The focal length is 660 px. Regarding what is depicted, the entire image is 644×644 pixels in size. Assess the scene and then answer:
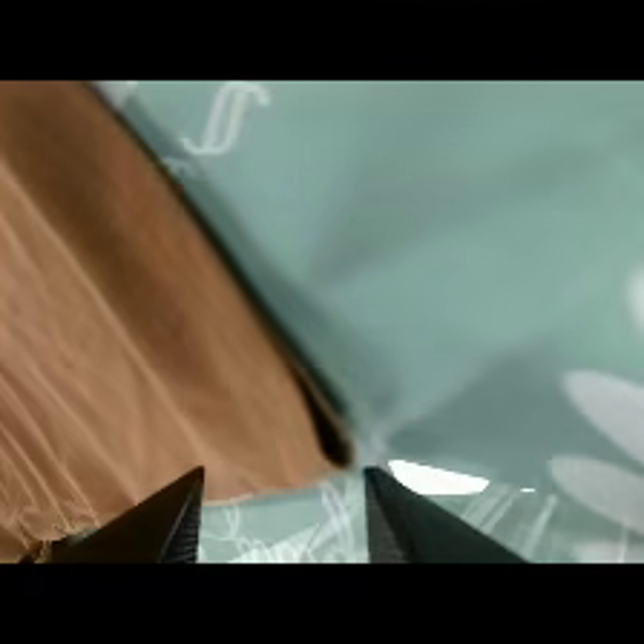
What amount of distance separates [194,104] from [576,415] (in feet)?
0.349

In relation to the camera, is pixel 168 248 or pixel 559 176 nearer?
pixel 559 176

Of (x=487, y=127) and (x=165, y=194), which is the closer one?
(x=487, y=127)

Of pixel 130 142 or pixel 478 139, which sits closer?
pixel 478 139

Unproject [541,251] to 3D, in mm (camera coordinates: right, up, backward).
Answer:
(45, 18, -113)

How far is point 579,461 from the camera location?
0.437 ft

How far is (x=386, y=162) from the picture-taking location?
0.409ft

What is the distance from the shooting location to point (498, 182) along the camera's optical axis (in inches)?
4.40

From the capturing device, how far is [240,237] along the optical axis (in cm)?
16.6

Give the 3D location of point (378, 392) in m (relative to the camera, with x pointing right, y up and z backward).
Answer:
(0.024, -0.009, -0.163)

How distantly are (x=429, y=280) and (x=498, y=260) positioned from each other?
1.6cm

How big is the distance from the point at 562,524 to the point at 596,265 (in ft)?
0.214

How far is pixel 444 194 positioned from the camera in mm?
120

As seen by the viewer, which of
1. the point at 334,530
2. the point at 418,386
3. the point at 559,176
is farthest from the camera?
the point at 334,530

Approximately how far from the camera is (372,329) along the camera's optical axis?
152 millimetres

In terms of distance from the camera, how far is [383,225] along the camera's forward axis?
133 millimetres

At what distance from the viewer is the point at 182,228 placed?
17.9 cm

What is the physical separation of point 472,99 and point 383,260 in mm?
39

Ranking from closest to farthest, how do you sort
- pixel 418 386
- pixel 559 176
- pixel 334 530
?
pixel 559 176, pixel 418 386, pixel 334 530

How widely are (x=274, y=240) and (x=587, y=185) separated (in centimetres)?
7.4

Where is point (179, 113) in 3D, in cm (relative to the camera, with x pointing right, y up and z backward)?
(-2.4, 5.8, -15.6)

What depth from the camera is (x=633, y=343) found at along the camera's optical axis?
0.365 ft

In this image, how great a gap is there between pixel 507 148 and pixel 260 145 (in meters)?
0.057
